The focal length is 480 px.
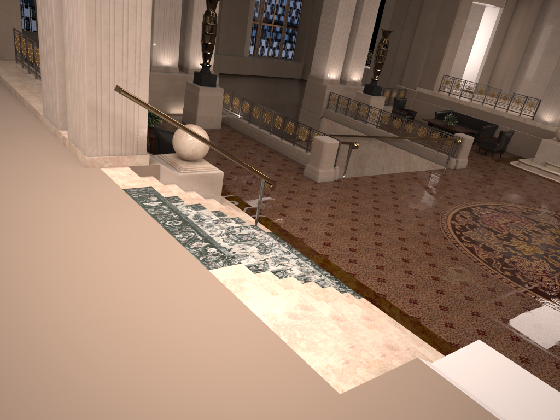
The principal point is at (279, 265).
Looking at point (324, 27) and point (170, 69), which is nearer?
point (170, 69)

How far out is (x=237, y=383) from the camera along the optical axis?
2827 millimetres

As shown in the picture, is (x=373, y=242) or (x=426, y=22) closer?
(x=373, y=242)

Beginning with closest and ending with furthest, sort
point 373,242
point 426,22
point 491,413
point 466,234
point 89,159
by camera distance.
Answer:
point 491,413, point 89,159, point 373,242, point 466,234, point 426,22

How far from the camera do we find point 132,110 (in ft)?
17.9

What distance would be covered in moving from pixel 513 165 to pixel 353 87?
558 centimetres

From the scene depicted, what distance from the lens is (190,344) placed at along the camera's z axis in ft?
10.1

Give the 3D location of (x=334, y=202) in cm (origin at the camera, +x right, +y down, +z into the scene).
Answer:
(99, -114, 870)

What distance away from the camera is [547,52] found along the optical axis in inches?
769

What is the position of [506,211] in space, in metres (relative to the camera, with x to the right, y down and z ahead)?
(4.70, -1.12, 9.99)

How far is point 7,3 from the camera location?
8.93m

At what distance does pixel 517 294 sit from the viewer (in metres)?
6.67

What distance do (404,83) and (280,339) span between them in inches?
692

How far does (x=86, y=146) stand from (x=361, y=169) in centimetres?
1048

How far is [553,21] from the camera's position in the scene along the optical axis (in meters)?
19.2

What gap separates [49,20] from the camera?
5.60m

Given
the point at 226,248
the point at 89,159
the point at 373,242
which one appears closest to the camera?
the point at 226,248

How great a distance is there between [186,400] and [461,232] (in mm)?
6996

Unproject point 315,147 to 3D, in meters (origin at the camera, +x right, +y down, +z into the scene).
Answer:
(0.69, -2.30, 9.42)

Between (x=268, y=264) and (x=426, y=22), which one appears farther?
(x=426, y=22)

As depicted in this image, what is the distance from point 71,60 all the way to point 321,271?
3685 mm

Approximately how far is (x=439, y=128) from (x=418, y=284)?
1168 centimetres

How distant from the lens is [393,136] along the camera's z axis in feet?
43.4
